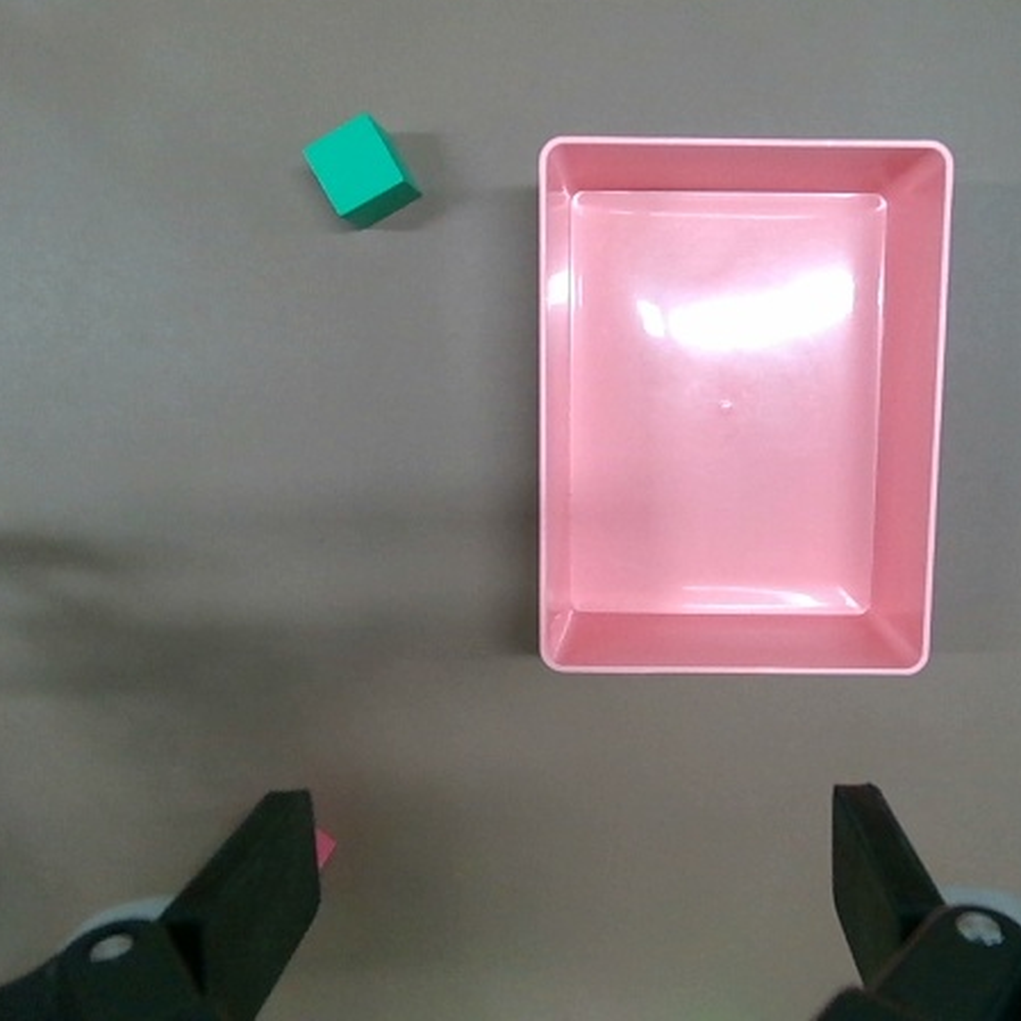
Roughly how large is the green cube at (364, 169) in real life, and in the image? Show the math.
Real size: about 5.3 cm
Opposite edges: (326, 192), (397, 151)
Size in the image = sqrt((397 - 326)^2 + (192 - 151)^2) = 82 px
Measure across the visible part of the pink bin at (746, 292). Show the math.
Real size: about 32.6 cm
Opposite edges: (746, 142), (746, 669)
Size in the image = 669 - 142 = 527 px
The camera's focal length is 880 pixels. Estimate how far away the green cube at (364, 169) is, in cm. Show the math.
Distance = focal length * real size / size in the image = 880 * 5.3 / 82 = 56.9 cm
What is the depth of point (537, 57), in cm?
59.4
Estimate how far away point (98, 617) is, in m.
0.65
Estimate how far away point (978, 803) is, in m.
0.66
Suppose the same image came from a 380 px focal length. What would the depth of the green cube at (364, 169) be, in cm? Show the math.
Distance = focal length * real size / size in the image = 380 * 5.3 / 82 = 24.6 cm
